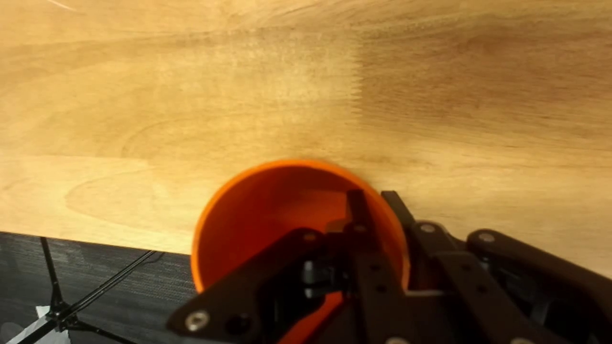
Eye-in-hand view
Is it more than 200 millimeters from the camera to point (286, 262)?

no

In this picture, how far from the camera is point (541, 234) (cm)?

About 18.2 centimeters.

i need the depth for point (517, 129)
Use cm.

Roughly 16.9 centimeters from the viewpoint.

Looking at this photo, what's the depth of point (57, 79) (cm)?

Close to 23.6 centimeters.

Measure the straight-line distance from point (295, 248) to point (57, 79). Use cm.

I'd say 22.3 centimeters.

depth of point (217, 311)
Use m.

Point (217, 311) sits about 0.086 meters away.

